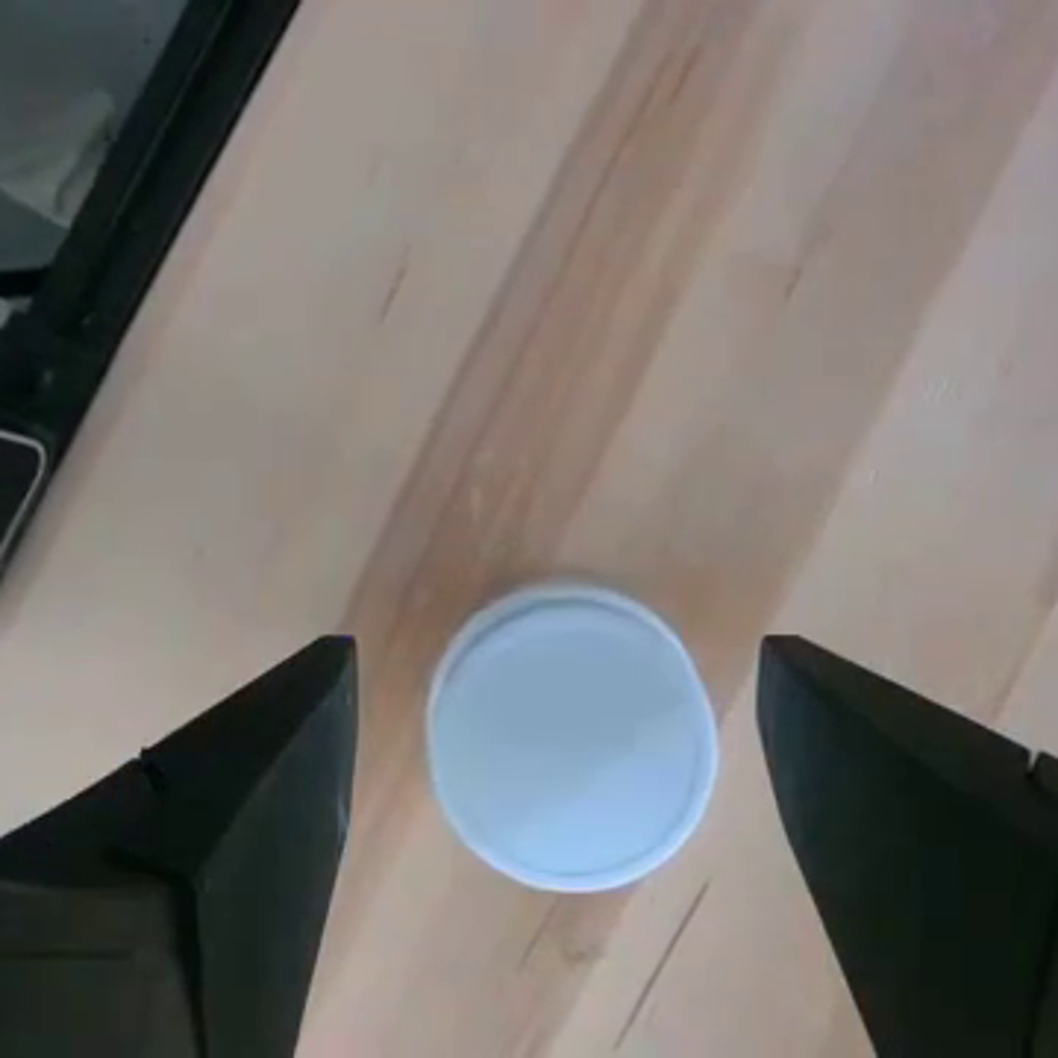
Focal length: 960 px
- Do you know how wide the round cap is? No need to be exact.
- 4 cm
